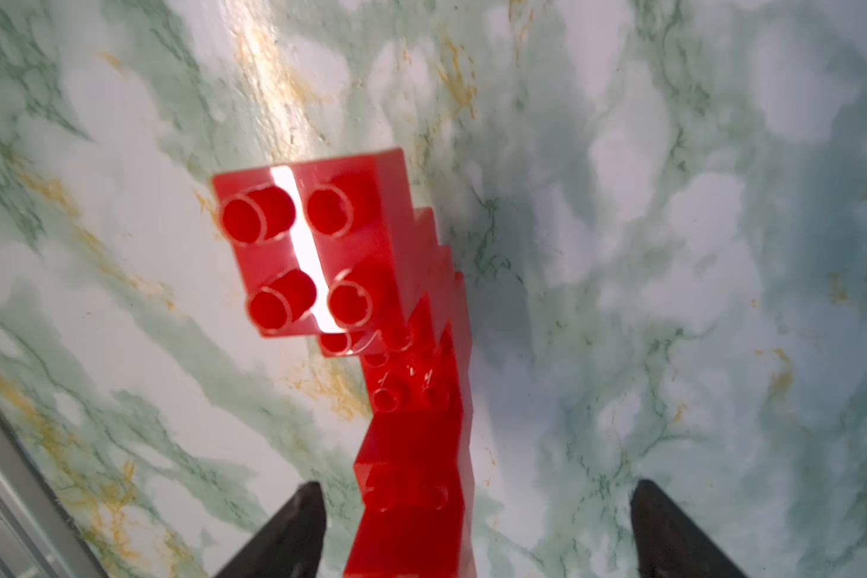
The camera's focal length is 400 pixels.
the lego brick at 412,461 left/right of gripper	Left.
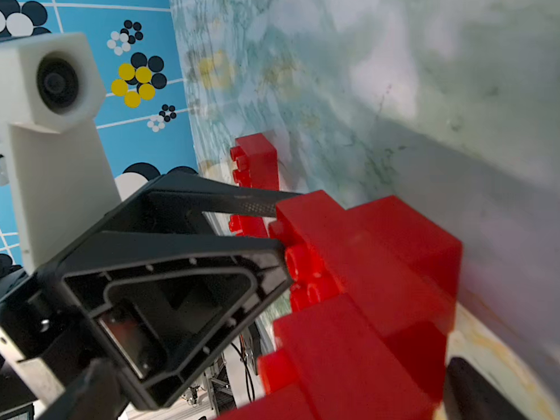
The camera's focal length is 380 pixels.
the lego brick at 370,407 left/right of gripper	Right.
